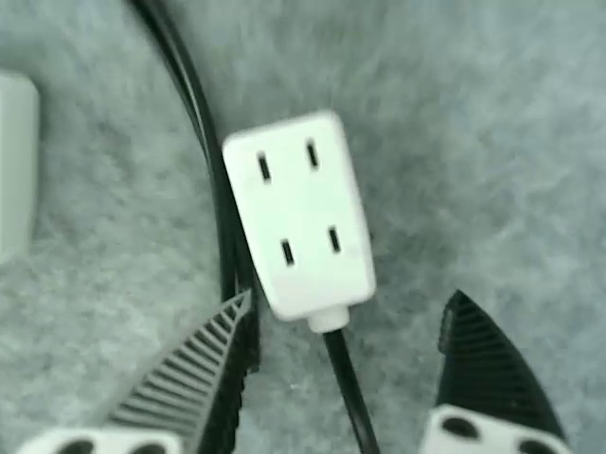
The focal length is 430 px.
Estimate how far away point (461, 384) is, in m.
0.085
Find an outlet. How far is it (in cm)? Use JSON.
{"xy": [289, 167], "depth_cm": 9.8}
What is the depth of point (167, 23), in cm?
10.9
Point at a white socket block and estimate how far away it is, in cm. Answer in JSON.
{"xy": [20, 99], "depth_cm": 10.7}
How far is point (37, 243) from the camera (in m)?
0.121
